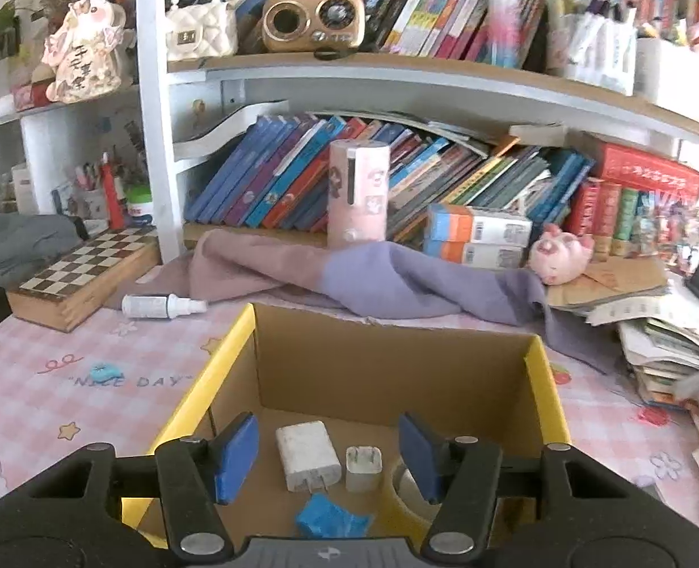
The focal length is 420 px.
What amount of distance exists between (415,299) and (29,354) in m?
0.537

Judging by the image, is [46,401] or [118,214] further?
[118,214]

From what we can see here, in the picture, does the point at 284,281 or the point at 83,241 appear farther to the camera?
the point at 83,241

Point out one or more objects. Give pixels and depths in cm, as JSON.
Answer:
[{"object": "yellow tape roll", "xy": [400, 489], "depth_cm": 27.9}, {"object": "white charger", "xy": [307, 453], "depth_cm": 32.1}, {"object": "yellow cardboard box", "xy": [391, 357], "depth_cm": 34.9}, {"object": "small blue clip", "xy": [104, 369], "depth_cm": 43.0}, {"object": "white spray bottle", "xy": [163, 304], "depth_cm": 52.3}, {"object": "purple cloth", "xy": [398, 283], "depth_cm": 56.8}]

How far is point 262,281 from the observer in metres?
0.583

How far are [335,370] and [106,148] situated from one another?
0.931 metres

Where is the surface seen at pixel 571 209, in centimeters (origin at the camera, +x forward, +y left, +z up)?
(61.0, -35.7, 12.6)

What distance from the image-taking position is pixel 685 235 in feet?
1.698

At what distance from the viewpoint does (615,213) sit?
60.5cm

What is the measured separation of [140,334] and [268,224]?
11.78 inches

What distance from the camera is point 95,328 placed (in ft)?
1.673

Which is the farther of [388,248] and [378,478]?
[388,248]

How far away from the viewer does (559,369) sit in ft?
1.560

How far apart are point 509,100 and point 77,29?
774 millimetres

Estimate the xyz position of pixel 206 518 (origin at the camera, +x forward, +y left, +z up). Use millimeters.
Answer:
(57, 23, -37)

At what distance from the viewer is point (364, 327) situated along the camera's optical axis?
342 mm

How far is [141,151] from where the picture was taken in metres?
0.818

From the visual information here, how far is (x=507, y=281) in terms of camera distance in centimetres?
58.4
